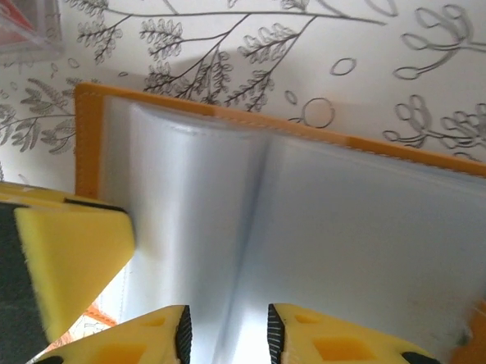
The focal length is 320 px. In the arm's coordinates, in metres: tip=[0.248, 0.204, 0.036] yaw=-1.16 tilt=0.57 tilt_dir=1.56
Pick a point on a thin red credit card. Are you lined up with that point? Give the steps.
Thin red credit card: pixel (12, 14)
Where the gripper would land: (240, 307)
Error right in the image ≈ -0.100 m
Error up in the image ≈ 0.099 m
Image right, in the arm's axes = (cos(yaw), sin(yaw)) = (cos(-1.16), sin(-1.16)) = (0.399, -0.917)
Image up, in the arm's axes = (-sin(yaw), cos(yaw)) = (0.917, 0.399)
Move = error right × image right + error up × image up = -0.100 × (0.399, -0.917) + 0.099 × (0.917, 0.399) = (0.051, 0.131) m
Goal = tip + move = (0.248, 0.204) + (0.051, 0.131) = (0.299, 0.335) m
Distance to move = √(0.051² + 0.131²) = 0.141 m
Lined up (within 0.02 m)? 0.141 ≥ 0.02, so no
